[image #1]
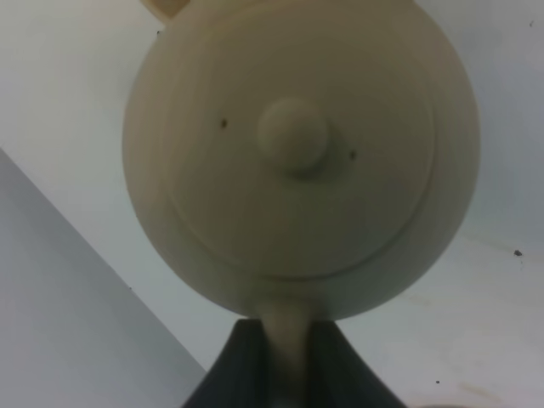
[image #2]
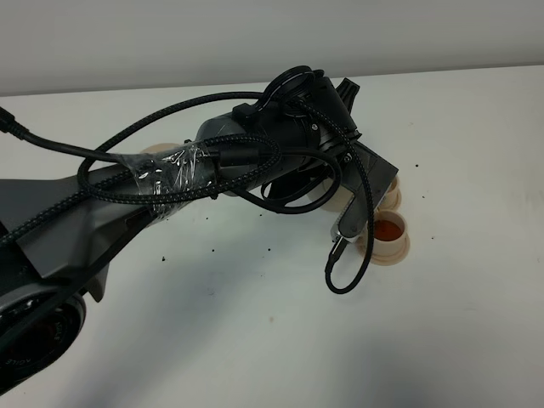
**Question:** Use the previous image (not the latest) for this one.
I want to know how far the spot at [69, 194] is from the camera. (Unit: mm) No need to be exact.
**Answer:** 351

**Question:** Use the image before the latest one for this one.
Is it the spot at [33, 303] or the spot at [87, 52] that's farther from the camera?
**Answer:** spot at [33, 303]

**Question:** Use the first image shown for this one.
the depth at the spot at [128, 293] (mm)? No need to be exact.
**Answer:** 387

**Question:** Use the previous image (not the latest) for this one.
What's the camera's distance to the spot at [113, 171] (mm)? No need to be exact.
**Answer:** 318

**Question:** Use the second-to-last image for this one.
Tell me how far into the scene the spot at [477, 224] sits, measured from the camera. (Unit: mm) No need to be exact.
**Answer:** 220

